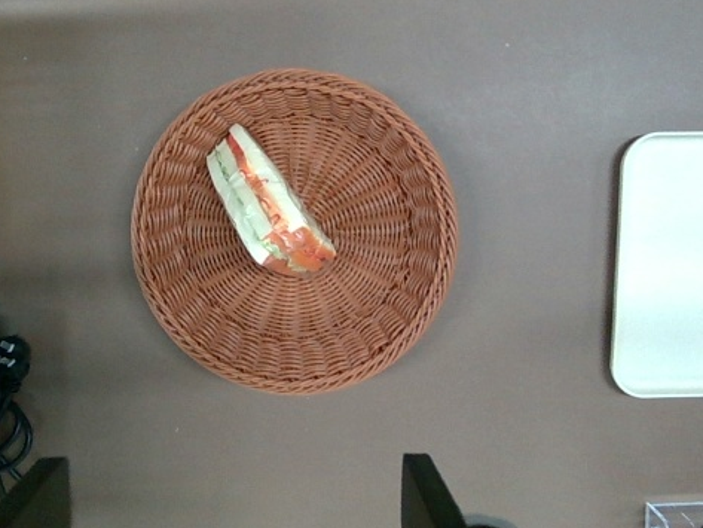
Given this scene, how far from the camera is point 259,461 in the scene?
0.611m

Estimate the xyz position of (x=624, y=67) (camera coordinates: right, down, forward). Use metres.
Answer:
(0.264, -0.190, 0.560)

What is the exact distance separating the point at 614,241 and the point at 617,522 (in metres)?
0.302

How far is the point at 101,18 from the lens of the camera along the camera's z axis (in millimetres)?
528

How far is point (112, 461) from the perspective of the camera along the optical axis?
0.604 metres

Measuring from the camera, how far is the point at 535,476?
62.7cm

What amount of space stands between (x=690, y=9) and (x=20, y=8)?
0.643m

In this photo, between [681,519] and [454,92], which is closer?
[454,92]

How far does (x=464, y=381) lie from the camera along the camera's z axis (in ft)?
1.987

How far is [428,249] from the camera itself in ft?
1.777

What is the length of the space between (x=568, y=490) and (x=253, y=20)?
0.578m

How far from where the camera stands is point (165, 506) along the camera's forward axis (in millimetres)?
615

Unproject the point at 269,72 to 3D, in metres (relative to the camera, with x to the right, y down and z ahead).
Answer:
(-0.072, -0.168, 0.495)

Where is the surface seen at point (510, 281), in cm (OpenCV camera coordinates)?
(15.9, 1.7, 59.0)

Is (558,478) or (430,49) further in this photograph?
(558,478)

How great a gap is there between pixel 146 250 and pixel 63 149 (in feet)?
0.472

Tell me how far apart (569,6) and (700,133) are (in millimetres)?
178

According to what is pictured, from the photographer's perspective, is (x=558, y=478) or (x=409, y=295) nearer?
(x=409, y=295)

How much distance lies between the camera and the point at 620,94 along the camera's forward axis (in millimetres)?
564

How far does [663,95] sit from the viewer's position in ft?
1.859

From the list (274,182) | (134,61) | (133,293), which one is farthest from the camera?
(133,293)

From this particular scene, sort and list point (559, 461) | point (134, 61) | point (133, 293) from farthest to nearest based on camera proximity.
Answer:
point (559, 461) → point (133, 293) → point (134, 61)

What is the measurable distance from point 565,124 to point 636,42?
10.1cm
